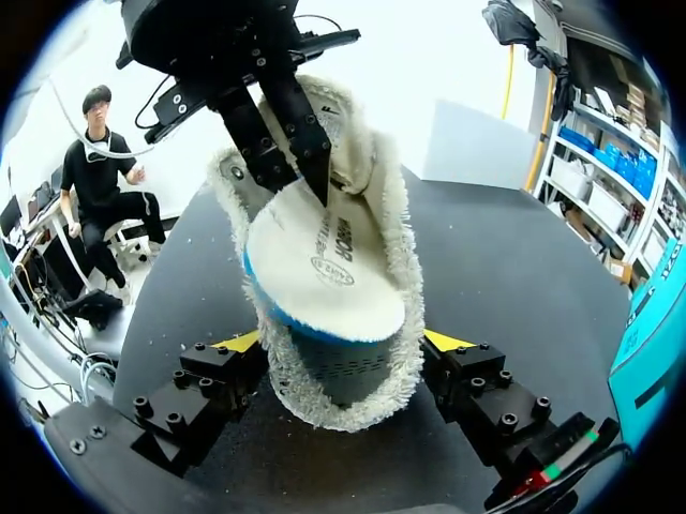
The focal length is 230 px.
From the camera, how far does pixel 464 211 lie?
0.268 meters

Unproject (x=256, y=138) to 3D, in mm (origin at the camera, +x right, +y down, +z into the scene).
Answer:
(-47, -62, 105)

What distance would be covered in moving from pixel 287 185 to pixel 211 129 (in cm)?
158.0

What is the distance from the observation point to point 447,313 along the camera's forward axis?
0.144 meters

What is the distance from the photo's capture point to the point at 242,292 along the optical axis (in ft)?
0.489

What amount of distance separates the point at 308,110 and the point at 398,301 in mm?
108

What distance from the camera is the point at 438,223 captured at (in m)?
0.237

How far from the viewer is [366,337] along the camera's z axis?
0.225 feet

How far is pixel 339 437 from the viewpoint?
0.272 feet

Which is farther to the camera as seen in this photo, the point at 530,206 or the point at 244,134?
the point at 530,206

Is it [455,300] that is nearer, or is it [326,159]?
[326,159]

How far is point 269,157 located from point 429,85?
172.4 cm

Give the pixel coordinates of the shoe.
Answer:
[343,402]

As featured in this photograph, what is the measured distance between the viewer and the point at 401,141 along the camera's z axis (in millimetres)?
380

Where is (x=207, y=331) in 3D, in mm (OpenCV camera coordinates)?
(-88, 51, 121)

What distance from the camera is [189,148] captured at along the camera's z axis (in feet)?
3.962

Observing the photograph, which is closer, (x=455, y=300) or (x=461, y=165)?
(x=455, y=300)

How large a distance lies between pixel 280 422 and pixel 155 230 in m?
1.631
